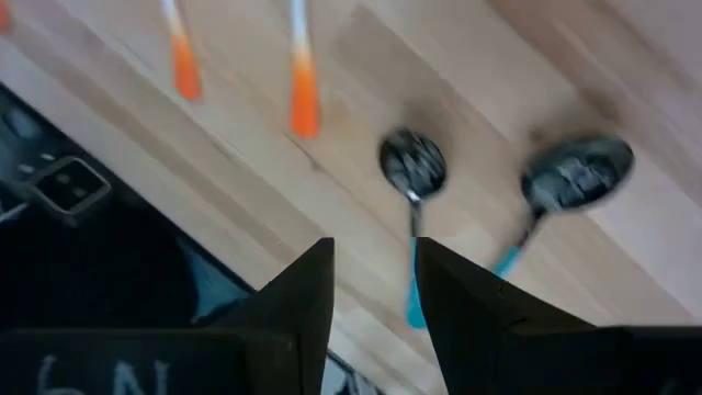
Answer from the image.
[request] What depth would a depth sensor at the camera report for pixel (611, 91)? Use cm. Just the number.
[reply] 12.8
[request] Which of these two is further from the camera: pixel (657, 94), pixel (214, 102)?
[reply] pixel (214, 102)
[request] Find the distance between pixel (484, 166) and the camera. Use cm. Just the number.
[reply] 16.7
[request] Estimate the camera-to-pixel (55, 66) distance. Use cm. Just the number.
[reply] 27.0
